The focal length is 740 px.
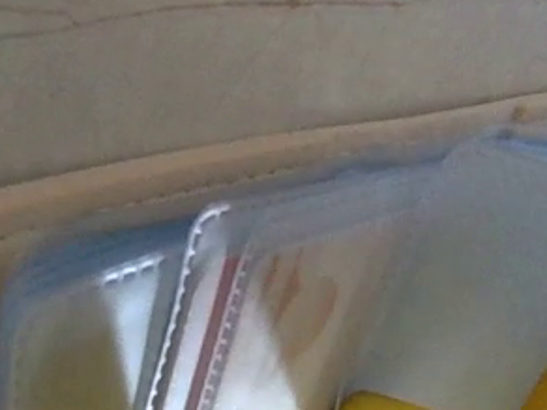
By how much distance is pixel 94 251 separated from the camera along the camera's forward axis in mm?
69

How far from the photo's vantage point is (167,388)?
8.3 cm

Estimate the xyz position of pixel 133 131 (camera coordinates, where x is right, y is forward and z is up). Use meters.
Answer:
(-0.013, 0.069, 0.007)

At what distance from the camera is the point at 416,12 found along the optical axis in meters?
0.093

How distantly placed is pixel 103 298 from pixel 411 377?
0.217 feet

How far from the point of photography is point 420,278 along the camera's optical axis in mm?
114

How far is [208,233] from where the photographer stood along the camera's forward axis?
7.7 centimetres

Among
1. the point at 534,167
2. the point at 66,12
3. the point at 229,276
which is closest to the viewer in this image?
the point at 66,12

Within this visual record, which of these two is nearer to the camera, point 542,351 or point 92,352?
point 92,352

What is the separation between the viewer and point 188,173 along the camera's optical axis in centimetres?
7.6

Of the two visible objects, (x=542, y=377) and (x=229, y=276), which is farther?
(x=542, y=377)

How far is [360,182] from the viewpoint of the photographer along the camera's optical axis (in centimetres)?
9.5

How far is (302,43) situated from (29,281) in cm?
3.8

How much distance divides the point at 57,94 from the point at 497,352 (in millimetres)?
83

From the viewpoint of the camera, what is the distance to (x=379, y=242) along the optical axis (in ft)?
0.341

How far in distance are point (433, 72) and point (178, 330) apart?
4.8 centimetres

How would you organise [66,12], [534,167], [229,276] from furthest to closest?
1. [534,167]
2. [229,276]
3. [66,12]

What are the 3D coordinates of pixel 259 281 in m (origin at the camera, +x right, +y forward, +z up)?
(-0.002, 0.086, -0.009)

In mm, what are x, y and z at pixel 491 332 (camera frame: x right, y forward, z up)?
(33, 116, -20)

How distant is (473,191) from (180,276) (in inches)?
1.99

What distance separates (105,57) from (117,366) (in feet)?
0.105

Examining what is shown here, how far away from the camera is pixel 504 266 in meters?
0.112

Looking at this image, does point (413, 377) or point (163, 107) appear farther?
point (413, 377)
